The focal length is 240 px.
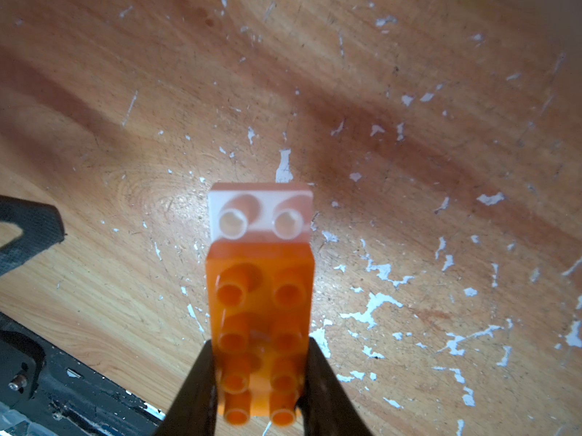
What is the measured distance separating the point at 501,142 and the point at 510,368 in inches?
4.98

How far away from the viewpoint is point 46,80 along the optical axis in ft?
0.414

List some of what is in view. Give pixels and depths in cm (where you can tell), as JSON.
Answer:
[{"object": "white brick", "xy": [260, 215]}, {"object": "orange brick", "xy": [260, 302], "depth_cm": 7.2}]

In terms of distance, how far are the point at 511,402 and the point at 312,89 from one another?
0.701 ft

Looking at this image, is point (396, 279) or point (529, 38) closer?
point (529, 38)

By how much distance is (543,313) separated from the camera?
0.499 ft

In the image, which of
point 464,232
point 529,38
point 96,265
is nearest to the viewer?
point 529,38

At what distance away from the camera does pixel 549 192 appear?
5.19 inches

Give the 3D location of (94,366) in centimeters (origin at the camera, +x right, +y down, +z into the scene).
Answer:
(-17.5, 12.4, 19.9)

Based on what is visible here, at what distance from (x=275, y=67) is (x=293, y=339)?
113 mm

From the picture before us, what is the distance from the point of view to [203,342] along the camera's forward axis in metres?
0.179

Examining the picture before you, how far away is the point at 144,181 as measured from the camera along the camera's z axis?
0.467 feet

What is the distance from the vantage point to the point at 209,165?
5.39 inches

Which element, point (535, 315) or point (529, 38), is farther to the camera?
point (535, 315)

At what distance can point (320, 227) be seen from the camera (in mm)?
144

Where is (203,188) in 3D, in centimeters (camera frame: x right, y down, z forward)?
(-5.3, -1.7, 14.1)

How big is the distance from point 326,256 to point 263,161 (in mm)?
64

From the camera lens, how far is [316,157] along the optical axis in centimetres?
13.2
